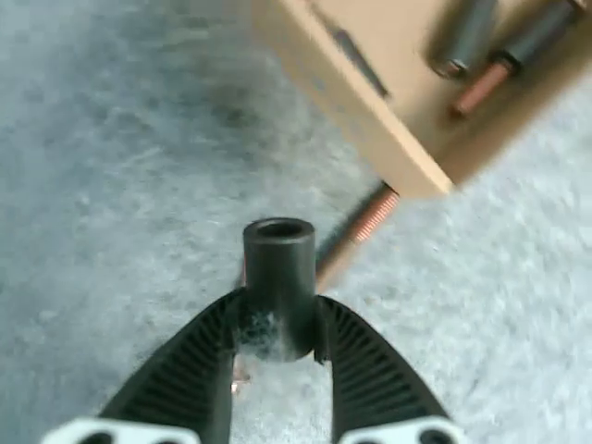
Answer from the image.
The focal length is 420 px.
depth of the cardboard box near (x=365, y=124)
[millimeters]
Approx. 156 millimeters.
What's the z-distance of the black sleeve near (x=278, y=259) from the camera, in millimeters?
Approx. 107 millimeters.
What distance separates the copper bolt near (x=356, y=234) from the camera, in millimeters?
Approx. 192 millimeters.
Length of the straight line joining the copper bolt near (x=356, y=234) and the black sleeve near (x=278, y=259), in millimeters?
Approx. 90 millimeters.
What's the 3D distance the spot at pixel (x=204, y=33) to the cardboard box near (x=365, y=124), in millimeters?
Approx. 86 millimeters.
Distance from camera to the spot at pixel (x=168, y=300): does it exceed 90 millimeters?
Yes.
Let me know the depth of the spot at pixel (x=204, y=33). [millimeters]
Approx. 185 millimeters.
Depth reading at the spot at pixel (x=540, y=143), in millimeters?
Approx. 200 millimeters.
